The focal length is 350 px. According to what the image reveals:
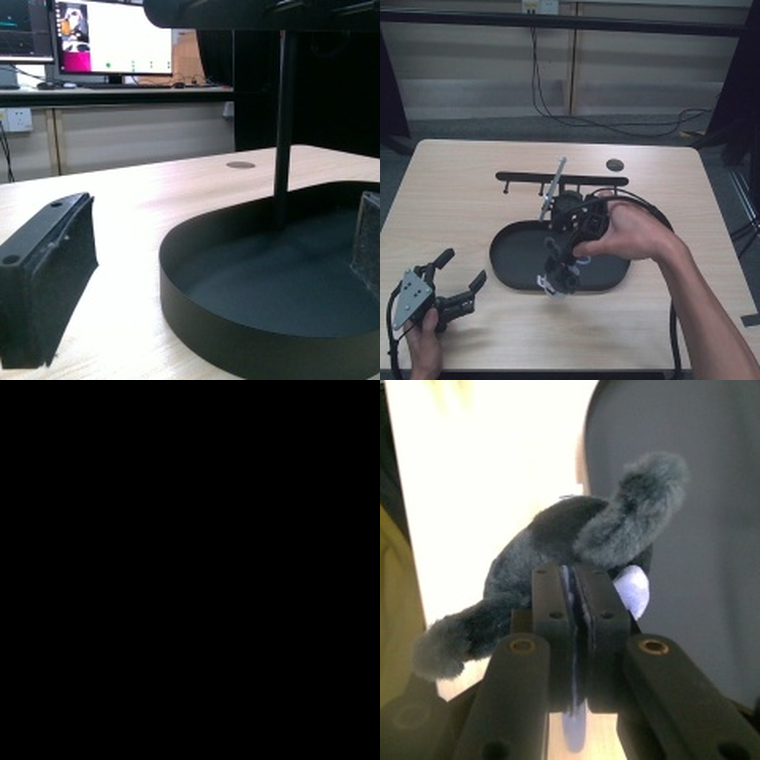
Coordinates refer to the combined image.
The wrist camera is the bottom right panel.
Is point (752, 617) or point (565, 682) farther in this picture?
point (752, 617)

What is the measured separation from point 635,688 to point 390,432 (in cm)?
39.7

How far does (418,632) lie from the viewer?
1.120 feet

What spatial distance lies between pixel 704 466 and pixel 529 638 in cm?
23.1

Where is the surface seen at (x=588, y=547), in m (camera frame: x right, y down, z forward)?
(0.006, -0.007, 0.113)

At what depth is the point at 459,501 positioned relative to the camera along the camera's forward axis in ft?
0.872

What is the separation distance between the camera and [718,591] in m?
0.263

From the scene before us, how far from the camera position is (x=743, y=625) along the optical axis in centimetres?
26.4

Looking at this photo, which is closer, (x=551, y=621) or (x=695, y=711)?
(x=695, y=711)

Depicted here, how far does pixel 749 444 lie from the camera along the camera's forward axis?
0.256 m

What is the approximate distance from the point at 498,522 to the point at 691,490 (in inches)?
5.74

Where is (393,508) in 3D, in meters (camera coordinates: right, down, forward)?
(-0.185, -0.064, 0.343)

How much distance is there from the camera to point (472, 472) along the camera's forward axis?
26.4 centimetres

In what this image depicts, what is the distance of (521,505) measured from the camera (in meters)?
0.265

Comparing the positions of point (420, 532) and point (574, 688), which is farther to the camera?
point (420, 532)

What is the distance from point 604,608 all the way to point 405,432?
10.20 inches

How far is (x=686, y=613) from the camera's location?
0.871 ft
